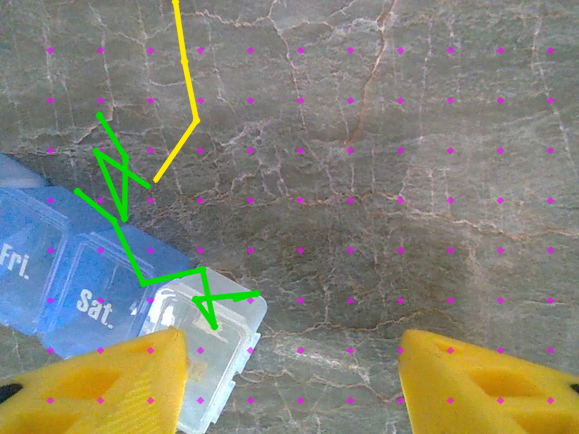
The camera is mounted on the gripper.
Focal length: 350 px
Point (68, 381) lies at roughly three inches from the camera.
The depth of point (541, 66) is four inches.
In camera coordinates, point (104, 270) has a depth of four inches.
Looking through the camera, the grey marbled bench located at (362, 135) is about four inches away.
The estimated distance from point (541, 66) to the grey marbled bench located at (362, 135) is two inches.
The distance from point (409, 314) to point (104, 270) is three inches.
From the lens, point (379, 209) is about four inches away.
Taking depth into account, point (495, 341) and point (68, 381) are four inches apart.
